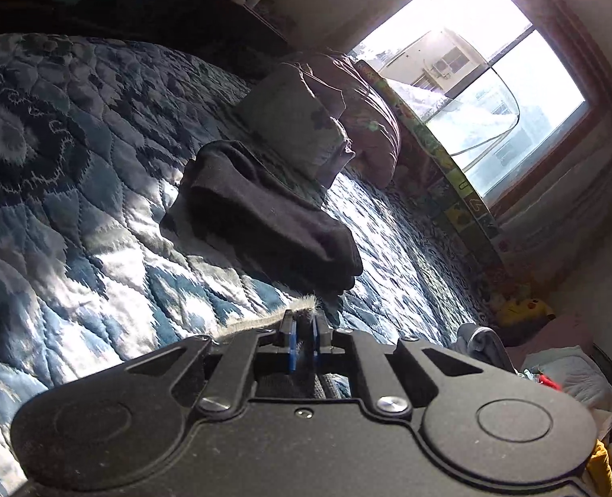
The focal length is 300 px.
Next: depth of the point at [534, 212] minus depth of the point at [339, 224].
About 112.0 centimeters further away.
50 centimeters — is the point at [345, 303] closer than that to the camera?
yes
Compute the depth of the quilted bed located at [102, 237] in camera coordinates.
Around 16.9 centimeters.
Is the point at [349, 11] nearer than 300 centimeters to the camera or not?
yes
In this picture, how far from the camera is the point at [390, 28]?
About 141.6 centimeters from the camera.
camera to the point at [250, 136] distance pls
The point at [250, 136] sits about 51.7 centimeters away.
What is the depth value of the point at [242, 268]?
Around 26.6 centimeters.
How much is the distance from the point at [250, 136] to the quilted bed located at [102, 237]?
About 40.2 centimeters apart.
